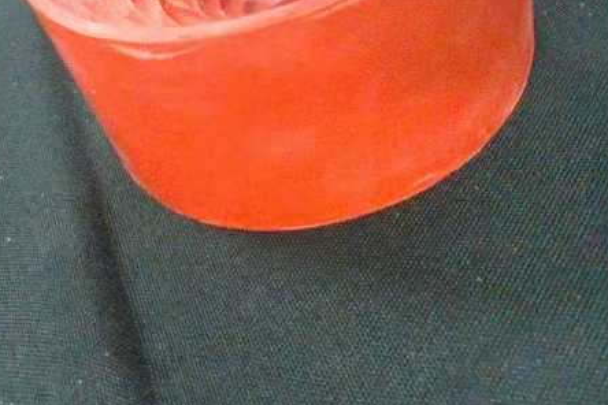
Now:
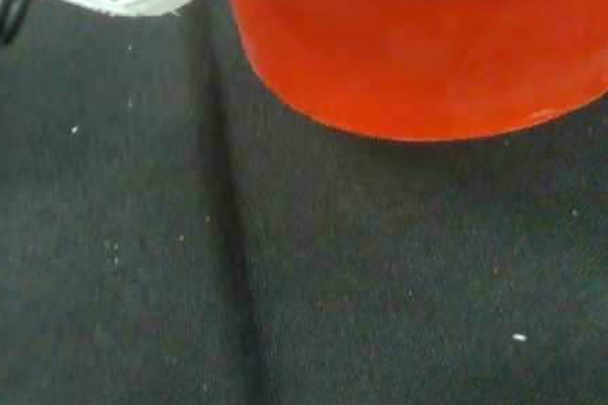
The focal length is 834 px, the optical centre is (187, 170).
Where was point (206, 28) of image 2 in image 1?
[78, 142]
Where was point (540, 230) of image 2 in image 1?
[448, 303]
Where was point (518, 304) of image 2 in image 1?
[442, 389]
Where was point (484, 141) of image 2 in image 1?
[375, 217]
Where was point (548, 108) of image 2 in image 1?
[431, 173]
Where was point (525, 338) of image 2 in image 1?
out of view
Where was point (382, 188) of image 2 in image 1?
[283, 284]
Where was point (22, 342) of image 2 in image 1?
out of view
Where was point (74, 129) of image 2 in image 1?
out of view
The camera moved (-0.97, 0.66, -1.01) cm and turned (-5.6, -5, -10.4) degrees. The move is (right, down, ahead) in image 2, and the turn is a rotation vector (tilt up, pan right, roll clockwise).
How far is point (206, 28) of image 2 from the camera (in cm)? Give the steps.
Match in image 1: (78, 142)
Lens distortion: small
With the camera's turn undone = (78, 142) rotated by (5.6, 5, 10.4) degrees = (165, 48)
Disparity in x = 165 - 206 = -41 px
Pixels from centre = 165 - 187 = -22 px
Depth = (focal length * move right - pixels from centre * move ahead) / disparity = (834 * (-0.97) - (-22) * (-1.01)) / (-41) = (-808.98 - 22.22) / (-41) = -831.2 / (-41) = 20.3 cm
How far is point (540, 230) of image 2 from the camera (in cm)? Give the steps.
Match in image 1: (448, 303)
Lens distortion: small
With the camera's turn undone = (448, 303) rotated by (5.6, 5, 10.4) degrees = (504, 276)
Disparity in y = 276 - 230 = 46 px
Pixels from centre = 276 - 170 = 106 px
Depth = (focal length * move down - pixels from centre * move ahead) / disparity = (834 * 0.66 - 106 * (-1.01)) / 46 = (550.44 - (-107.06)) / 46 = 657.5 / 46 = 14.3 cm
